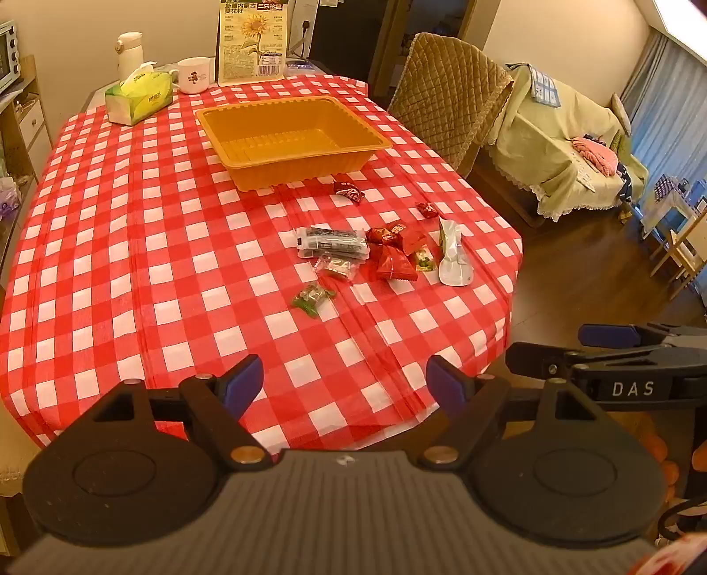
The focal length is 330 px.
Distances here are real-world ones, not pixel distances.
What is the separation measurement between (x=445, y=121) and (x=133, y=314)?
110.9 cm

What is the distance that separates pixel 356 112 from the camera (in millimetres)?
719

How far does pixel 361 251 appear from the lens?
1.331 ft

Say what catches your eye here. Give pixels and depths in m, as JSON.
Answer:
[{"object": "padded chair", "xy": [446, 92], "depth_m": 0.985}, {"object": "sunflower-seed bag", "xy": [254, 42], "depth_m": 0.689}, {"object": "green candy", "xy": [311, 298], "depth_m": 0.350}, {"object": "empty orange tray", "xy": [376, 141], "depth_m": 0.520}, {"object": "black packet", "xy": [332, 241], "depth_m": 0.396}, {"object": "white mug", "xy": [194, 74], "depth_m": 0.625}]

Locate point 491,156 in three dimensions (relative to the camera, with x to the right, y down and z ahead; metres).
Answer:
(1.024, -0.862, 2.025)

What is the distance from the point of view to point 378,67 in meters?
2.682

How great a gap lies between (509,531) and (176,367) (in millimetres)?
317

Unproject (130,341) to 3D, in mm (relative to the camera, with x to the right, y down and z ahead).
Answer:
(-223, 64, 286)

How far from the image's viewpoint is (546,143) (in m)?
1.622

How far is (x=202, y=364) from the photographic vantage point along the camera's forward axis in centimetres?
29.4

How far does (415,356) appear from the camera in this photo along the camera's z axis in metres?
0.339

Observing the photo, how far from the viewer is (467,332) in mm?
379

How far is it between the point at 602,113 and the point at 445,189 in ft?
10.746

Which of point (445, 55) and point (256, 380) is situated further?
point (445, 55)

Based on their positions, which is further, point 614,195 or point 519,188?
point 614,195

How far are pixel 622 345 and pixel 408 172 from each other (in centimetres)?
47.3

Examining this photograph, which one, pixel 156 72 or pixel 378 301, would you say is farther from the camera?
pixel 156 72

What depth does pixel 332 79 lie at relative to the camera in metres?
0.843
